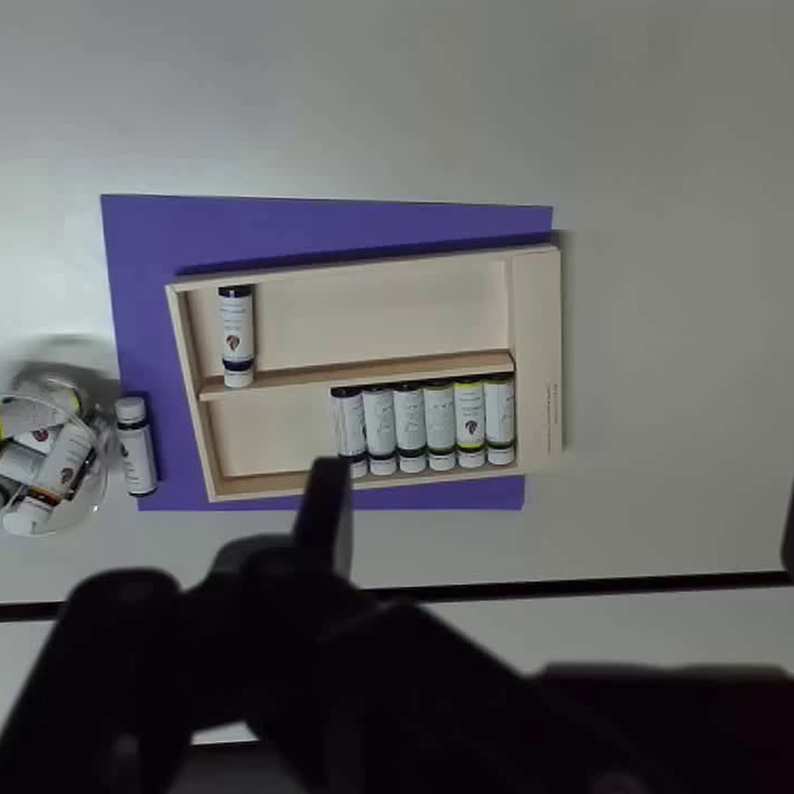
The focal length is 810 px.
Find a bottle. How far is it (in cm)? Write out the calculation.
Position in the image: (131, 411)
Opposite edges: (128, 397), (142, 496)
Apparent size = sqrt((142 - 128)**2 + (496 - 397)**2) = 100 px
Physical size ~ 8.3 cm
Distance = focal length * physical size / apparent size = 810 * 8.3 / 100 = 67.2 cm
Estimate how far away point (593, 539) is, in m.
0.728
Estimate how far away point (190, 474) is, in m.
0.665
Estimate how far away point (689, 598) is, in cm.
76.4
